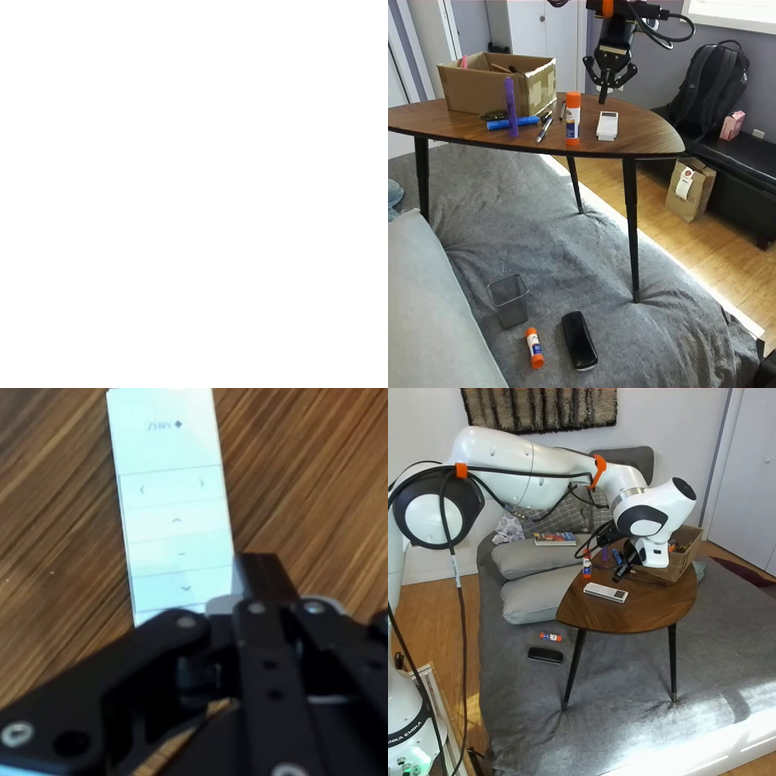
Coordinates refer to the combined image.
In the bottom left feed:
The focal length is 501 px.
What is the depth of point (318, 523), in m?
0.222
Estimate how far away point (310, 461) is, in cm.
22.5
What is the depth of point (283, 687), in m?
0.090
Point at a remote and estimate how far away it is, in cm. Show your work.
Location: (174, 508)
Edge pixels: (119, 502), (225, 488)
Size in the image = sqrt((225 - 119)**2 + (502 - 488)**2) = 107 px
Real size ~ 4.4 cm
Depth = focal length * real size / size in the image = 501 * 4.4 / 107 = 20.6 cm
